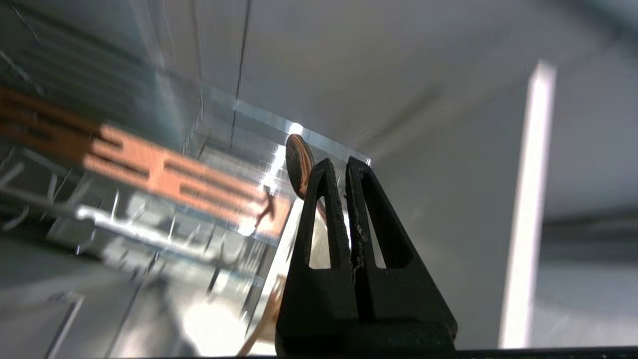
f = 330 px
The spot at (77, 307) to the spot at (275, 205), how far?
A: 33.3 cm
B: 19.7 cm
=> A: 33.3 cm
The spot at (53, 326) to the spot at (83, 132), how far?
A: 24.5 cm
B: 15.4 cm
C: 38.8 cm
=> A: 24.5 cm
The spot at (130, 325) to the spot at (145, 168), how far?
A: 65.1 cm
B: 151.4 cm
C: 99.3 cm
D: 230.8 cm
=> A: 65.1 cm
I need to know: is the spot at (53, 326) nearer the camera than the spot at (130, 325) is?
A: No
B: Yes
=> B: Yes
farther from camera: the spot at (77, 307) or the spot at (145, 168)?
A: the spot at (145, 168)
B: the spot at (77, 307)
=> B: the spot at (77, 307)
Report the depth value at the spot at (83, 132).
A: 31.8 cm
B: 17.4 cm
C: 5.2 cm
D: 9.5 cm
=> A: 31.8 cm
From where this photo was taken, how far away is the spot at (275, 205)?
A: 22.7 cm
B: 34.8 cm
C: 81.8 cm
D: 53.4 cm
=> B: 34.8 cm
